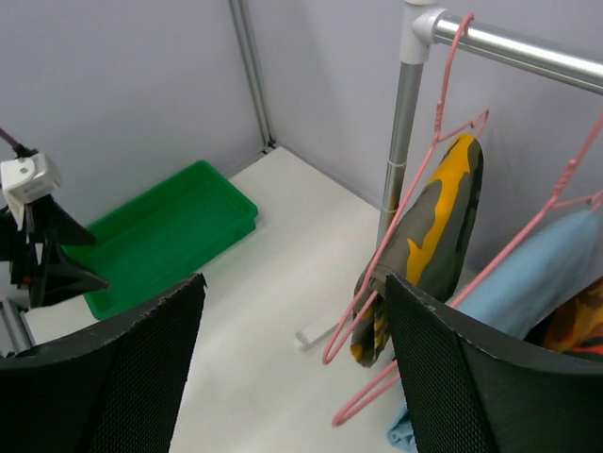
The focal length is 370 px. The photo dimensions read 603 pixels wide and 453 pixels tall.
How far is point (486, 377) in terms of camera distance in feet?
0.230

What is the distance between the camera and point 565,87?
420mm

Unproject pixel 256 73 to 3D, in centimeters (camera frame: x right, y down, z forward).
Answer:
(-10.8, -37.8, 88.8)

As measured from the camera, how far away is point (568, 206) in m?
0.494

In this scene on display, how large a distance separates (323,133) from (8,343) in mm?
770

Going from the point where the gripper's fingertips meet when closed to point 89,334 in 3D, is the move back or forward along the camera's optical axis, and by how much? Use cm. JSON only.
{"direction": "back", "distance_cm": 6.4}

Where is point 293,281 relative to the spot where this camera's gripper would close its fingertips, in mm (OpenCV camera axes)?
(-12, 82, 582)

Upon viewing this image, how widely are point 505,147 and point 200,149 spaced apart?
68.1 centimetres

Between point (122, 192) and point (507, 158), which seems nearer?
point (507, 158)

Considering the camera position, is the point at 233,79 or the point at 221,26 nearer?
the point at 221,26

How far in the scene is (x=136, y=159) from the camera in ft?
2.698

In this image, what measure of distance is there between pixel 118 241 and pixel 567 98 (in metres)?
0.866

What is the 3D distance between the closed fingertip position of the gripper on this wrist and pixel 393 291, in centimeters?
4.0

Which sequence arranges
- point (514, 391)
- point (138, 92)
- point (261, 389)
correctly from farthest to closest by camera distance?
1. point (138, 92)
2. point (261, 389)
3. point (514, 391)

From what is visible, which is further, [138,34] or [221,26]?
[221,26]

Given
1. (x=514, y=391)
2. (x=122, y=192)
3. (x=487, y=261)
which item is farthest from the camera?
(x=122, y=192)

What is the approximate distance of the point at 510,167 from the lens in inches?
21.08

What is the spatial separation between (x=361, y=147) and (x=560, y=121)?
376 millimetres

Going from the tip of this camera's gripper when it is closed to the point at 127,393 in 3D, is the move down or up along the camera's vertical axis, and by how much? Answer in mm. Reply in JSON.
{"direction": "down", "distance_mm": 17}

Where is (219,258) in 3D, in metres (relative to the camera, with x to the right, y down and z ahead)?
(-0.175, 0.060, 0.787)

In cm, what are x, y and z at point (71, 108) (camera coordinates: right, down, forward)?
(-43.0, -22.7, 68.2)

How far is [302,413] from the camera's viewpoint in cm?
57.7

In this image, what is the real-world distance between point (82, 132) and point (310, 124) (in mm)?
476

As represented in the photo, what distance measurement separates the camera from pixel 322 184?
2.929ft

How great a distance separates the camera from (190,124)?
0.867 metres

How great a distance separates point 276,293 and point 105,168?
0.458 meters

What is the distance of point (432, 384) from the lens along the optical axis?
9.7 centimetres
